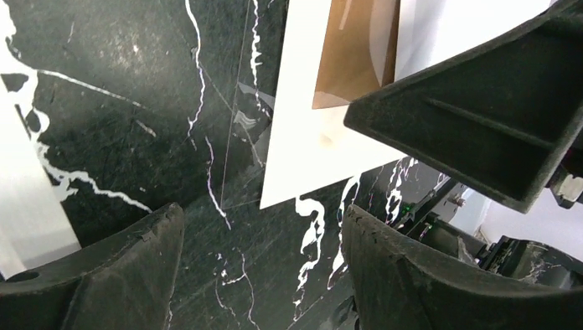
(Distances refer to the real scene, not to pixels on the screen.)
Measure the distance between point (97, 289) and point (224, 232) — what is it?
0.337ft

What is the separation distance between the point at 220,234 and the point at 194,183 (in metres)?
0.035

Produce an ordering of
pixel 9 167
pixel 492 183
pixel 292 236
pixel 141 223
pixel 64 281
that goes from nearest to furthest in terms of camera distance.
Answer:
pixel 64 281 < pixel 9 167 < pixel 141 223 < pixel 492 183 < pixel 292 236

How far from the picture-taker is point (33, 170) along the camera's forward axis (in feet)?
0.331

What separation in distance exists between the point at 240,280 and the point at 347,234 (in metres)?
0.085

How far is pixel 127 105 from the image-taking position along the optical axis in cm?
11.5

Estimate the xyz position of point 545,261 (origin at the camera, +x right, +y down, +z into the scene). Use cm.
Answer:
(21.0, 8.0, 31.1)

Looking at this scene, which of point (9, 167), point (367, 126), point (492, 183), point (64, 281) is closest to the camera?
point (64, 281)

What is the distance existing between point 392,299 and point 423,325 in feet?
0.060

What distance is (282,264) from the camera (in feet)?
0.745

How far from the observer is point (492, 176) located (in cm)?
14.3

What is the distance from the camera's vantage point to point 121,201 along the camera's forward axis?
0.127 m

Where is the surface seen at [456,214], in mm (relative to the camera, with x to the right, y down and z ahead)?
(223, 68, 504)

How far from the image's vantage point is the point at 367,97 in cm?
16.3

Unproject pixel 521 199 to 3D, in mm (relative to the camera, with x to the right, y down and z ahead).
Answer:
(80, 12, 131)

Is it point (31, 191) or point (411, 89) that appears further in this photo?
point (411, 89)

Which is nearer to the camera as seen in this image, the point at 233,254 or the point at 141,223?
the point at 141,223

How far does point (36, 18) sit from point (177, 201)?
81mm

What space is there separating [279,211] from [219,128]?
7.1cm

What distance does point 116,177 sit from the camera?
4.80 inches

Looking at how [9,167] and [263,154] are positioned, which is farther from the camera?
[263,154]

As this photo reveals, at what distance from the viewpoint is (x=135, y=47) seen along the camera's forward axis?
110mm

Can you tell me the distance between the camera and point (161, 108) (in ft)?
0.408
